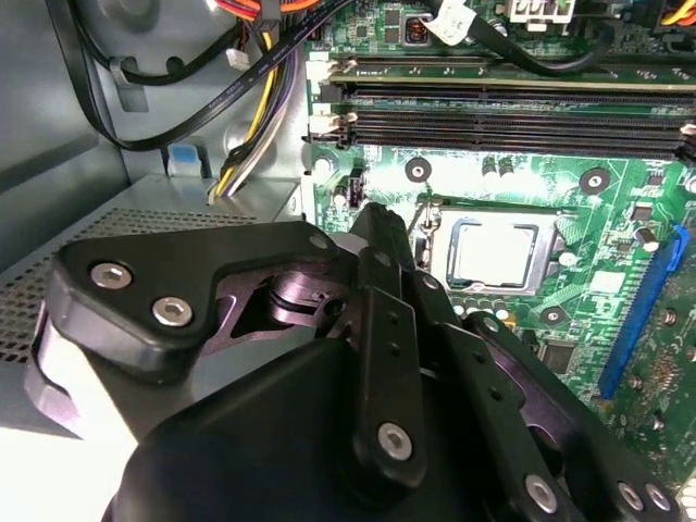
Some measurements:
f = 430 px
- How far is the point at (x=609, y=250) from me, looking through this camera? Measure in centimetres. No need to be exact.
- 20 cm.
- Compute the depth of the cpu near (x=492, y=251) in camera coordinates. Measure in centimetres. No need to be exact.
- 20 cm.
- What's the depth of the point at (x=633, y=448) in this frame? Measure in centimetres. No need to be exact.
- 20 cm.
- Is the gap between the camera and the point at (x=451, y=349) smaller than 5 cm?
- No.
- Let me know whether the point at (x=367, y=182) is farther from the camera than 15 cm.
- Yes.
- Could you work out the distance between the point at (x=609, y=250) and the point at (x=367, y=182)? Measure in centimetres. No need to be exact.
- 12 cm.
